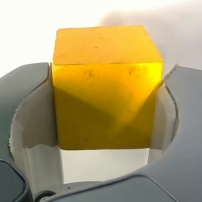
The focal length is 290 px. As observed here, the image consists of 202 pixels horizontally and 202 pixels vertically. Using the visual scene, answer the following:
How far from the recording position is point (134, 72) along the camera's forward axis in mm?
100

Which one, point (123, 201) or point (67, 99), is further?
point (67, 99)

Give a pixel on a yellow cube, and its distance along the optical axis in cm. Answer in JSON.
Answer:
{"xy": [106, 85], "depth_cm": 10.2}

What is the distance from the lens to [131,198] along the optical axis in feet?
0.198

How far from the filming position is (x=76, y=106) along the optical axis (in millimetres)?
106

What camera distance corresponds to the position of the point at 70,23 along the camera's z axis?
0.190 meters

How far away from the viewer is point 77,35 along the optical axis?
4.73 inches

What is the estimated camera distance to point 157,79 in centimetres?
10.2

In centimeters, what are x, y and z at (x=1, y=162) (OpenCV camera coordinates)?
(-2.5, 1.6, 7.1)

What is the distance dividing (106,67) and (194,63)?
123 mm

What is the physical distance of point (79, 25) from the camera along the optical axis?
191 millimetres

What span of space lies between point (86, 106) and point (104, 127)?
0.036 feet

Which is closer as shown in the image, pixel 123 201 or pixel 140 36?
pixel 123 201

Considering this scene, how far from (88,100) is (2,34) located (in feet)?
0.383

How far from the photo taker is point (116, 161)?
0.252 metres

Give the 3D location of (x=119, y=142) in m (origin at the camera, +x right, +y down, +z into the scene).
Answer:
(0.006, 0.016, 0.114)

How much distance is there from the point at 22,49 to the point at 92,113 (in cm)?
11.2
